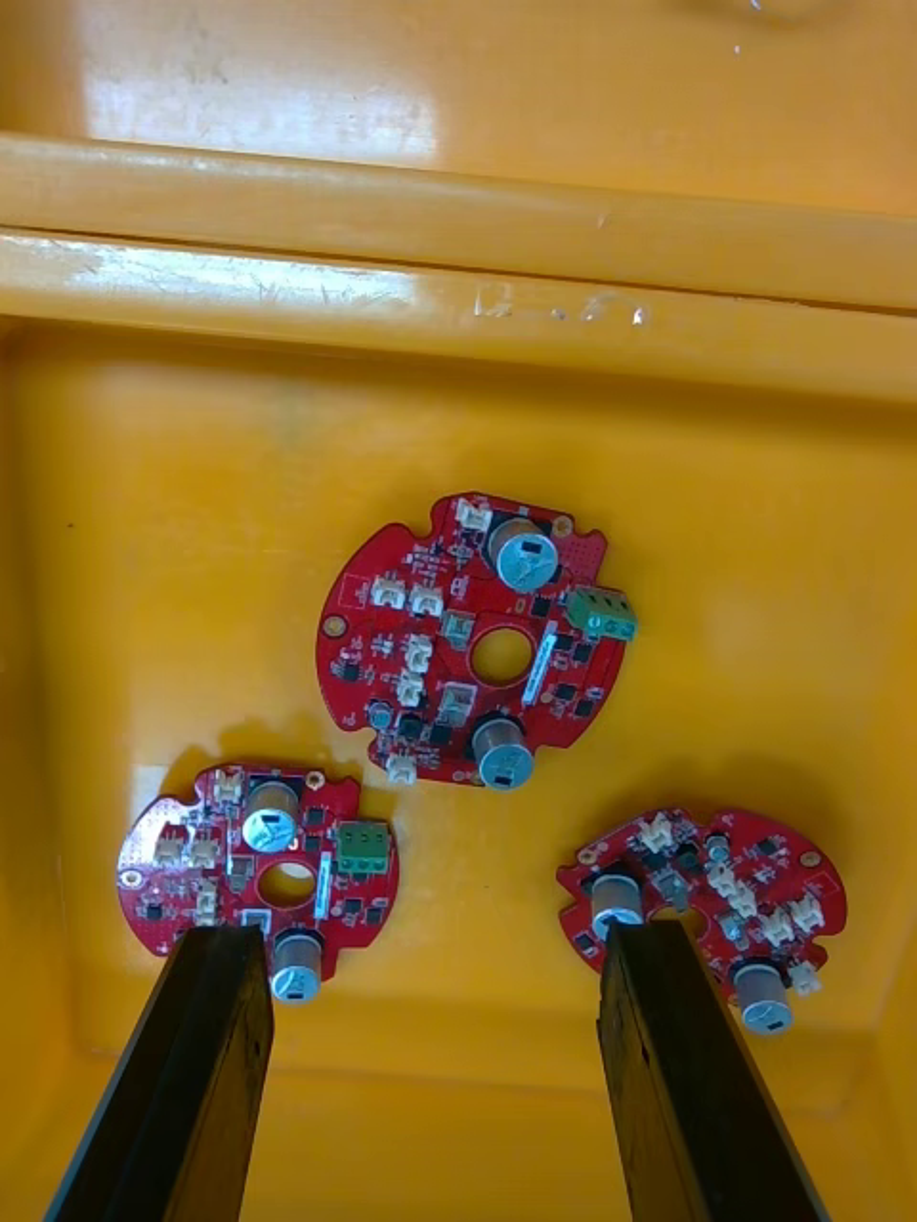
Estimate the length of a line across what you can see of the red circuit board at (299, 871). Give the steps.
Real span ≈ 9.0 cm
Endpoints: (124, 846), (396, 885)
Span in the image = sqrt((396 - 124)^2 + (885 - 846)^2) = 275 px
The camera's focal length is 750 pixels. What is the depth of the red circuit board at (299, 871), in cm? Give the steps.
Depth = focal length * real span / span in the image = 750 * 9.0 / 275 = 24.5 cm
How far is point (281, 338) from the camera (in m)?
0.144
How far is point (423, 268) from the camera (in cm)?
13.8
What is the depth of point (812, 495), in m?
0.211
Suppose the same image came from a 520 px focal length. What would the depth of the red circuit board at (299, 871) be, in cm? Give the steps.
Depth = focal length * real span / span in the image = 520 * 9.0 / 275 = 17.0 cm
